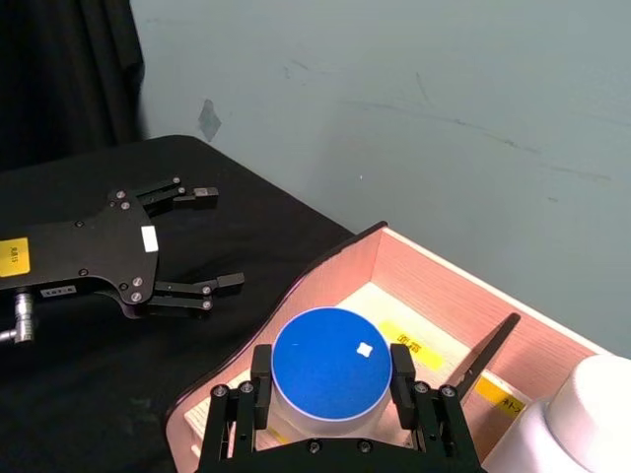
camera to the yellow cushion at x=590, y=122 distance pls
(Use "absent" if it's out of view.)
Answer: absent
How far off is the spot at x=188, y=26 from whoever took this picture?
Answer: 61.5 cm
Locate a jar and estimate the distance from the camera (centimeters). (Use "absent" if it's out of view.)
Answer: x=329, y=371, 14.6 cm
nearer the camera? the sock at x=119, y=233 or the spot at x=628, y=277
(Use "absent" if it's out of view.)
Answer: absent
